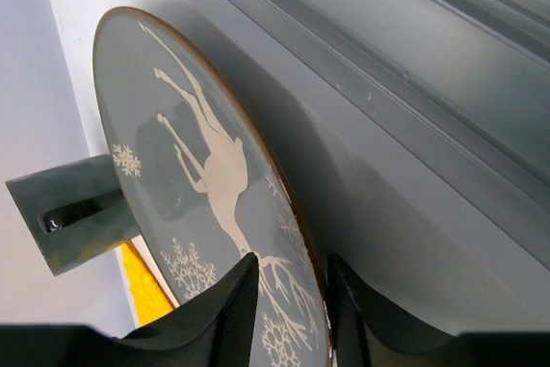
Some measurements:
> Figure out the distance from the fingertips to the glossy dark handled mug.
Approx. 21.8cm
